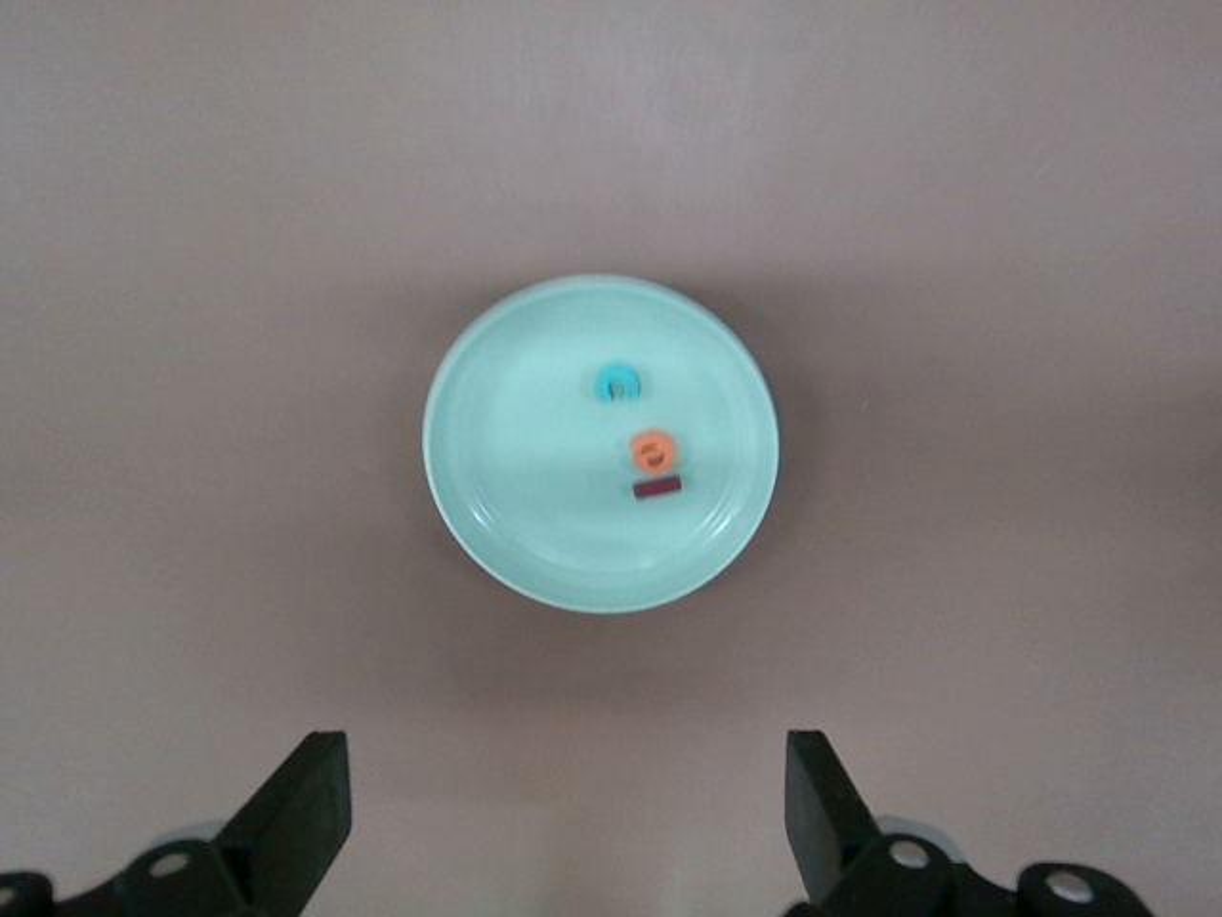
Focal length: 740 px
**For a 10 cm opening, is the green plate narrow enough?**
Nope.

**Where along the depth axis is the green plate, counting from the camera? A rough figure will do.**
Around 41 cm.

